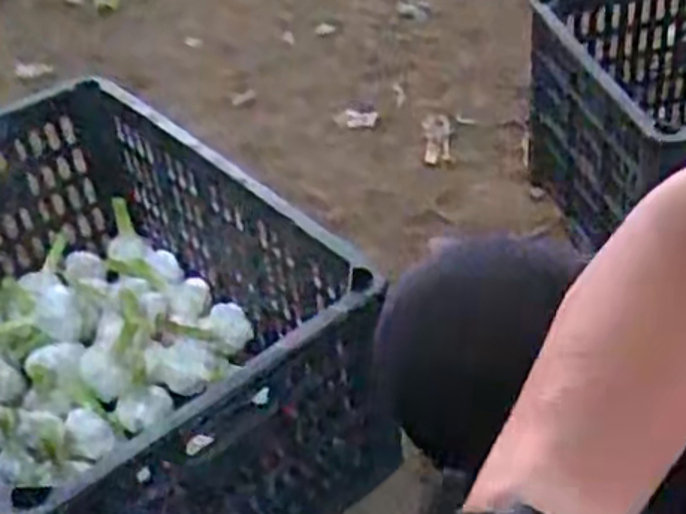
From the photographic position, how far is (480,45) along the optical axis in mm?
1290

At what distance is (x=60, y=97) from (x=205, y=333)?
0.251m

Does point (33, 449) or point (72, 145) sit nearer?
point (33, 449)

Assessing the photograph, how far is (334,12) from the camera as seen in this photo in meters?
1.304

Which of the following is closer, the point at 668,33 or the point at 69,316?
the point at 69,316

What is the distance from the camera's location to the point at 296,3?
1393mm

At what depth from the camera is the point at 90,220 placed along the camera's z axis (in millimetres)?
1000

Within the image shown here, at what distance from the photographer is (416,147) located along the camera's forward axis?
3.872 ft

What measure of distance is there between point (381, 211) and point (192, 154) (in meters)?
0.282

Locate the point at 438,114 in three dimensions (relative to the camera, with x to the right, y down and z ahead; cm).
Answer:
(12.0, -17.5, 114.1)

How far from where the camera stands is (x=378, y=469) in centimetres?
76.3

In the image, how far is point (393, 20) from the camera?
4.137 ft

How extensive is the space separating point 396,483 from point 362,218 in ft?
1.173

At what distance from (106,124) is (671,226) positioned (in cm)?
63.8

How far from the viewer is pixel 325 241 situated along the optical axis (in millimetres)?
731

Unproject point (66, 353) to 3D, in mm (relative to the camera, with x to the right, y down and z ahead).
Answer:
(-234, 84, 826)

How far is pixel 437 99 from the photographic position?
46.30 inches

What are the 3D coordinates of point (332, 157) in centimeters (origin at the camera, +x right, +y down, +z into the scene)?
(-1.0, -12.3, 117.5)

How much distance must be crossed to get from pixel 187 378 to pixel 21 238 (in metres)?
0.242

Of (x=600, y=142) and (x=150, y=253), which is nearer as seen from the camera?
(x=600, y=142)

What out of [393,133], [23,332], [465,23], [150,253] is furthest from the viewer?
[465,23]

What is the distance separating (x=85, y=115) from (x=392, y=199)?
33.4cm

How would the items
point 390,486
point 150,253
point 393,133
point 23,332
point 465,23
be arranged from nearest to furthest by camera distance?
point 390,486 → point 23,332 → point 150,253 → point 393,133 → point 465,23
